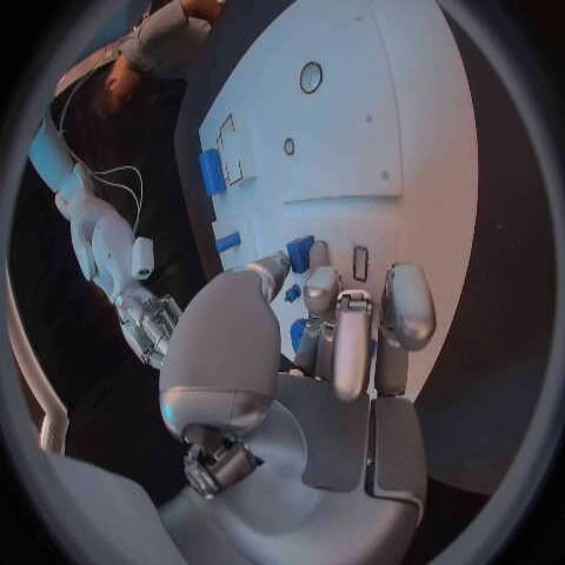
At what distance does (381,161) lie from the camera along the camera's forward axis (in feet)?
0.265

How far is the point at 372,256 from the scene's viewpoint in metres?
0.110

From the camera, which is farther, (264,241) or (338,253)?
(264,241)

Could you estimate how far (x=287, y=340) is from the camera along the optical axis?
262 millimetres

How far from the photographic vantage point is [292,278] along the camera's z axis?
189 mm

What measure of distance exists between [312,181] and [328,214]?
0.085 ft

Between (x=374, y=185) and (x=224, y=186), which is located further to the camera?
(x=224, y=186)

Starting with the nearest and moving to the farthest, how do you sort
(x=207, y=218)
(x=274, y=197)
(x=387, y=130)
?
(x=387, y=130), (x=274, y=197), (x=207, y=218)

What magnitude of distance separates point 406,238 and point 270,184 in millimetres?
136

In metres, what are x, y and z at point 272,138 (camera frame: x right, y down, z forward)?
(-0.013, -0.114, 0.133)

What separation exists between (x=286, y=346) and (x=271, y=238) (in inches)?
6.23

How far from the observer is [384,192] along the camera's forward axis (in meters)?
0.087

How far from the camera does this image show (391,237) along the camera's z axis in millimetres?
97

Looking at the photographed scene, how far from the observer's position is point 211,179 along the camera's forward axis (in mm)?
208

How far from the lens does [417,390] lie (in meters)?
0.118

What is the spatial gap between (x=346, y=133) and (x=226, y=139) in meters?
0.156

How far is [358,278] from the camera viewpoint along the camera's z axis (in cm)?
12.4

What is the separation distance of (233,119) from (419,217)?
199 millimetres

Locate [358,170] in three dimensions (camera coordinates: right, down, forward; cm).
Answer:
(5.0, -6.2, 9.3)

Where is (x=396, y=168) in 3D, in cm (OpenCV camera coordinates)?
(7.0, -5.8, 7.7)

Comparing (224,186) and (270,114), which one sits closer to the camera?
(270,114)

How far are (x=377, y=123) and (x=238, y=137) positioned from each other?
145 millimetres

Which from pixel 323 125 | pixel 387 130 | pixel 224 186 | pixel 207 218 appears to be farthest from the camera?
pixel 207 218
